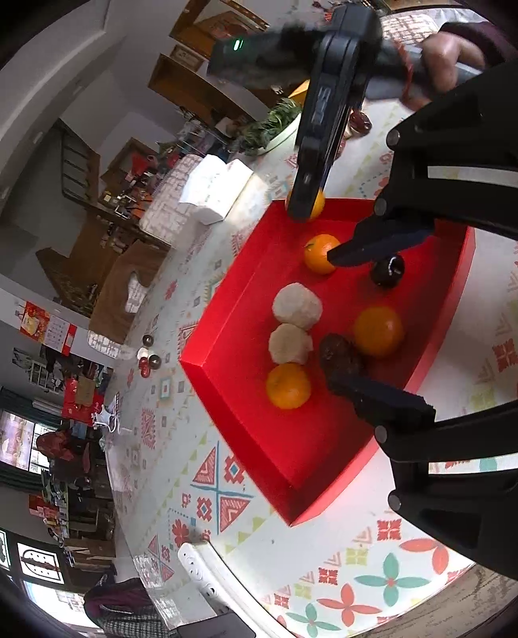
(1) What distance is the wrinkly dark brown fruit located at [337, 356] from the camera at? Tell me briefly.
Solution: 0.155 m or so.
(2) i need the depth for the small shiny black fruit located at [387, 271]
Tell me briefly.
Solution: Around 0.154 m.
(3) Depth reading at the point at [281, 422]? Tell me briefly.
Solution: The depth is 0.191 m.
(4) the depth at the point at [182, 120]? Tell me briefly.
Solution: It's about 2.945 m away.
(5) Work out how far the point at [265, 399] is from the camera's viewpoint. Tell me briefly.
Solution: Maybe 0.213 m.
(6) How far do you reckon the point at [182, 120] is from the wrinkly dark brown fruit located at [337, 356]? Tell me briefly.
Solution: 4.671 m or so.
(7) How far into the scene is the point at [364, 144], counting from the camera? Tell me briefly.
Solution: Maybe 0.256 m.
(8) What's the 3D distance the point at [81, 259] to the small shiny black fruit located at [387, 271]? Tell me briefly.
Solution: That's roughly 4.428 m.
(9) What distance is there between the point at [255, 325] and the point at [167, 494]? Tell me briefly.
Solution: Best guess: 0.279 m.
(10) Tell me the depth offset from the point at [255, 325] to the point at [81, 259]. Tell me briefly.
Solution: 2.824 m, approximately.
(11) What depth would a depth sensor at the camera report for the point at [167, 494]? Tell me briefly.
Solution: 0.265 m or so.
